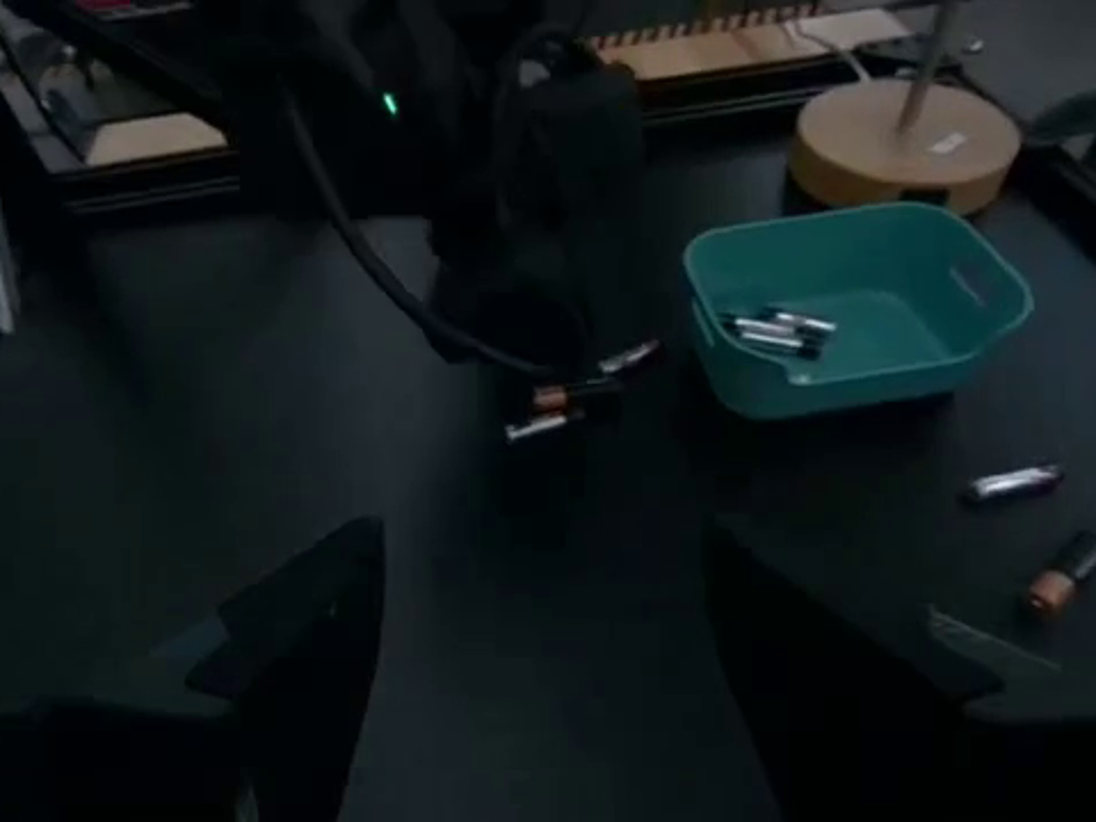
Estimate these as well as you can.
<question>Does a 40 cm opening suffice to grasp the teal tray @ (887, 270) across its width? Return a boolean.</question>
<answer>true</answer>
